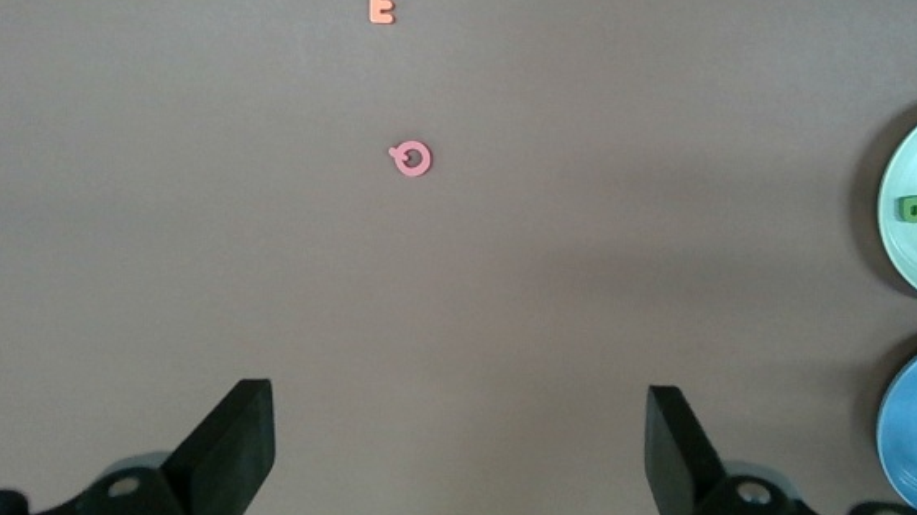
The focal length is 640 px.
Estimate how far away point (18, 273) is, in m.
0.610
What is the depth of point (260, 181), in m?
0.594
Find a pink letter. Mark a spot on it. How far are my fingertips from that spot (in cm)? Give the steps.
Where the fingertips would meet: at (460, 416), depth ≈ 16.4 cm
Pink letter: at (410, 159), depth ≈ 58.8 cm
Ahead = object depth - fingertip depth = 58.8 - 16.4 = 42.4 cm
Right of the fingertips ≈ -7.2 cm
Down from the fingertips ≈ -7.7 cm
Straight-line distance = √(ahead² + right² + down²) = √(42.4² + (-7.2)² + (-7.7)²) = 43.7 cm
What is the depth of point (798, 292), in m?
0.604
